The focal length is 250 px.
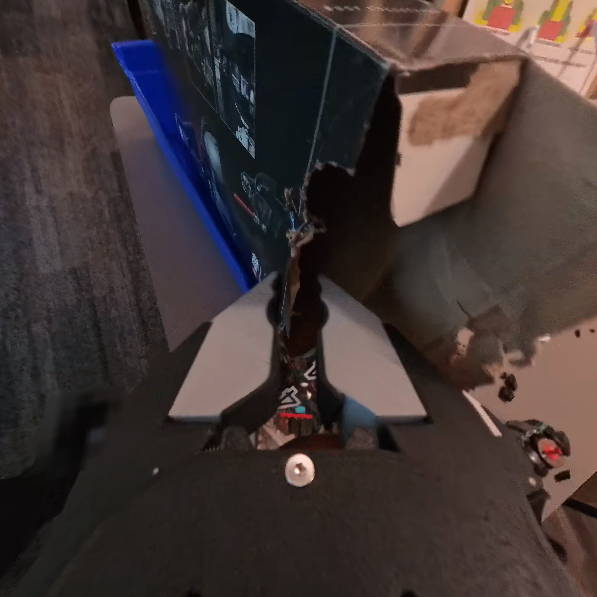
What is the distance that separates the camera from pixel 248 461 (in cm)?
5.1

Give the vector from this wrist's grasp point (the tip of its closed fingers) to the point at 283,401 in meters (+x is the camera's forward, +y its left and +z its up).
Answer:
(0.139, 0.017, -0.134)

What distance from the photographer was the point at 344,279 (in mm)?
152

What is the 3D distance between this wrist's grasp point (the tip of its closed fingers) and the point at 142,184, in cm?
30.1

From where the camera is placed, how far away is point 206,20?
0.119m

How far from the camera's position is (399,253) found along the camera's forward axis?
133 mm

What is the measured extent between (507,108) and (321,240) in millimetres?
80

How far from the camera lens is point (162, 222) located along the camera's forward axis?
323mm

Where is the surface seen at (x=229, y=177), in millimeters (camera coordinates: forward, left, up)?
(177, 49, 86)

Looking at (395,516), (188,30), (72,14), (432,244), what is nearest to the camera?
(395,516)

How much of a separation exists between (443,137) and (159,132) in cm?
30.7

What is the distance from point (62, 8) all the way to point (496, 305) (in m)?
2.141

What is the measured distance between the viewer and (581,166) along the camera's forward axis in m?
0.070

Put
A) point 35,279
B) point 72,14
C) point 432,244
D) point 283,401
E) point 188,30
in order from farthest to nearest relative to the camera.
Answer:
point 72,14 → point 35,279 → point 283,401 → point 188,30 → point 432,244

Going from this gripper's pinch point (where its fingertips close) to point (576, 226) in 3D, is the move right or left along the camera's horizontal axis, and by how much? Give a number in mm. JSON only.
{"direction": "right", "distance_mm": 81}

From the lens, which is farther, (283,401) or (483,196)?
(283,401)

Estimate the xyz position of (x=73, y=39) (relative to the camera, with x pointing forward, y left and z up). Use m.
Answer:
(1.168, 1.049, 1.205)

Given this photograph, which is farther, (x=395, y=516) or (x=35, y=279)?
(x=35, y=279)

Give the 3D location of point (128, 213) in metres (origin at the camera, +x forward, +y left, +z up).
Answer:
(1.031, 0.698, 0.350)

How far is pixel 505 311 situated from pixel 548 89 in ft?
0.229

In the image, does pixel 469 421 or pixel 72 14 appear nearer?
pixel 469 421

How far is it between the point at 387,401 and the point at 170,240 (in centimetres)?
33.1

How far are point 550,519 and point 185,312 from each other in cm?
190.7

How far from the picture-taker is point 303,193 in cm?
10.5

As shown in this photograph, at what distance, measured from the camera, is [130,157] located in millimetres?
333

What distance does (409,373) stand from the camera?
7.6 centimetres

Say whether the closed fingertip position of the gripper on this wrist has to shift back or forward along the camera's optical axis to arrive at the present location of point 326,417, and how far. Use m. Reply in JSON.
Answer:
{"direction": "back", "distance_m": 0.076}
